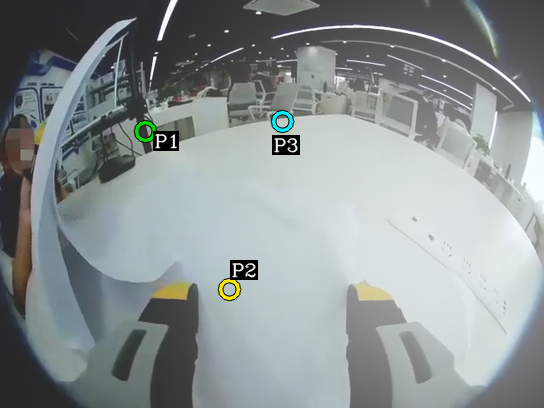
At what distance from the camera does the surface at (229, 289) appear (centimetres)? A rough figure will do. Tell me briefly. Approximately 12 cm.
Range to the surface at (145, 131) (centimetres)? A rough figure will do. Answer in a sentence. The depth is 53 cm.
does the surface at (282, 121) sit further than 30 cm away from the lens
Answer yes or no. Yes
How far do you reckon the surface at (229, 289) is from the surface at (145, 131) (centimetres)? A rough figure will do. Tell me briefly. Close to 72 cm.
